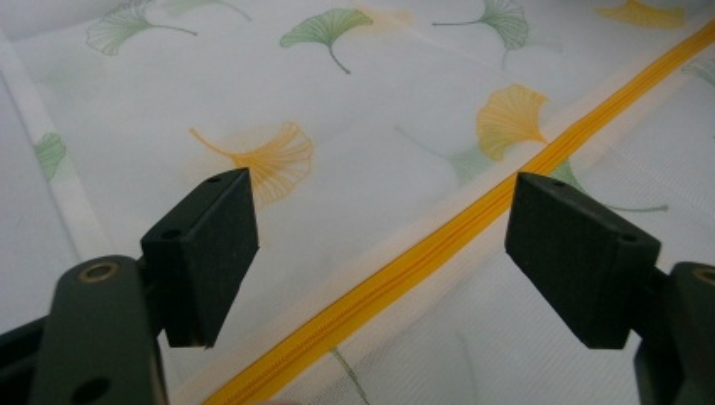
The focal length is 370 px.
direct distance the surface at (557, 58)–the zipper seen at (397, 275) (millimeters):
169
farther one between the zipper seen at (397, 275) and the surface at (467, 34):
surface at (467, 34)
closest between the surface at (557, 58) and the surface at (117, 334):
surface at (117, 334)
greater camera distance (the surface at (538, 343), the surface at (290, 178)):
surface at (290, 178)
